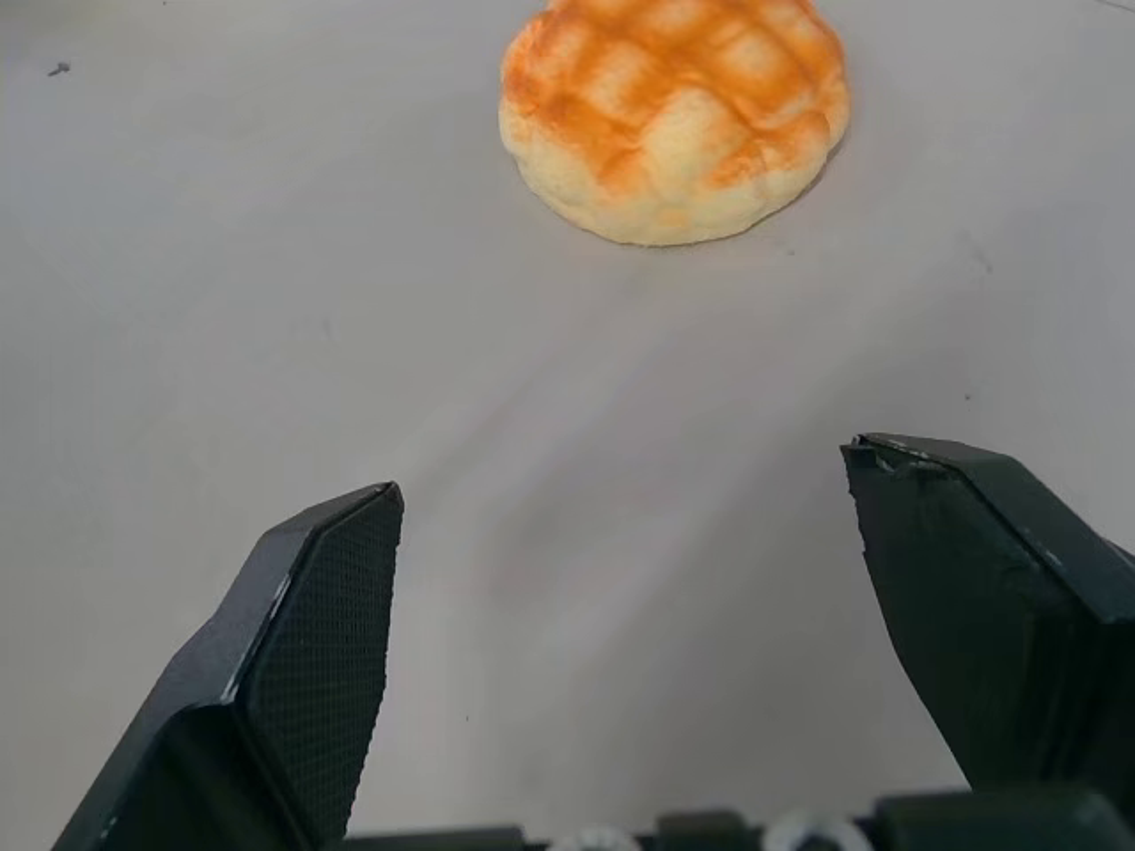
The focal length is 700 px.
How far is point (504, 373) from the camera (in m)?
0.181
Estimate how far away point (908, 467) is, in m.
0.082
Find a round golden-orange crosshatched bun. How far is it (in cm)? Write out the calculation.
Position in the image: (664, 123)
Edge pixels: (500, 122), (846, 122)
Size in pixels = 846 − 500 = 346 px
True size ≈ 9.8 cm
Distance from the camera = focal length × true size / size in pixels = 700 × 9.8 / 346 = 19.8 cm
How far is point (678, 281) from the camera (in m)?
0.186
